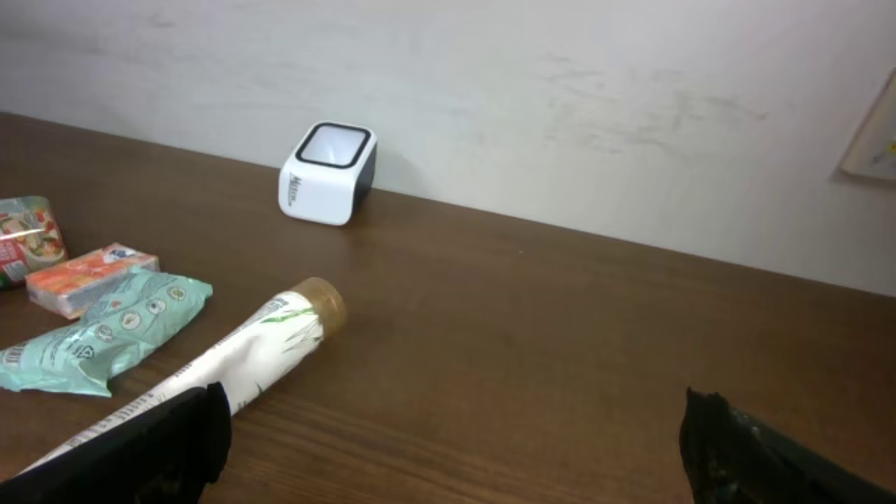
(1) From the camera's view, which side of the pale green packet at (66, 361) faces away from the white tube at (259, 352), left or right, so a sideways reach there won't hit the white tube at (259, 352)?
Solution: Left
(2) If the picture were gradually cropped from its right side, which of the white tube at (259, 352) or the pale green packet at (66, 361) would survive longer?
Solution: The pale green packet
